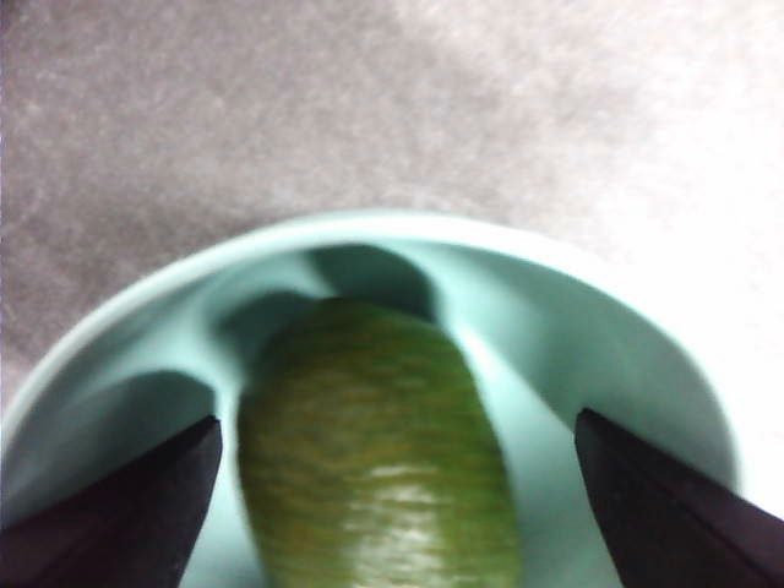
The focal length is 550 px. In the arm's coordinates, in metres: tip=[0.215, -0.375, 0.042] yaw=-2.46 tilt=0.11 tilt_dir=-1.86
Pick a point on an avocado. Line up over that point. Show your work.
Avocado: at (374, 461)
Where the gripper would land: (405, 428)
Offset right in the image ≈ -0.008 m
Offset up in the image ≈ 0.009 m (measured in the arm's xy plane; from this camera angle, the point appears below the landing spot)
Image right, in the arm's axes = (cos(yaw), sin(yaw)) = (cos(-2.46), sin(-2.46)) = (-0.777, -0.630)
Image up, in the arm's axes = (-sin(yaw), cos(yaw)) = (0.630, -0.777)
Move = offset right × image right + offset up × image up = -0.008 × (-0.777, -0.630) + 0.009 × (0.630, -0.777) = (0.012, -0.002) m
Target = tip + move = (0.215, -0.375) + (0.012, -0.002) = (0.227, -0.377) m
Length of the move = √(0.012² + (-0.002)²) = 0.012 m
Lined up before the move (within 0.02 m)? 0.012 < 0.02, so yes
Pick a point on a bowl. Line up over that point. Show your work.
Bowl: at (147, 305)
Where the gripper would land: (405, 428)
Offset right in the image ≈ -0.054 m
Offset up in the image ≈ 0.027 m
Image right, in the arm's axes = (cos(yaw), sin(yaw)) = (cos(-2.46), sin(-2.46)) = (-0.777, -0.630)
Image up, in the arm's axes = (-sin(yaw), cos(yaw)) = (0.630, -0.777)
Move = offset right × image right + offset up × image up = -0.054 × (-0.777, -0.630) + 0.027 × (0.630, -0.777) = (0.059, 0.013) m
Target = tip + move = (0.215, -0.375) + (0.059, 0.013) = (0.274, -0.362) m
Length of the move = √(0.059² + 0.013²) = 0.060 m
Lined up before the move (within 0.02 m)? 0.060 ≥ 0.02, so no
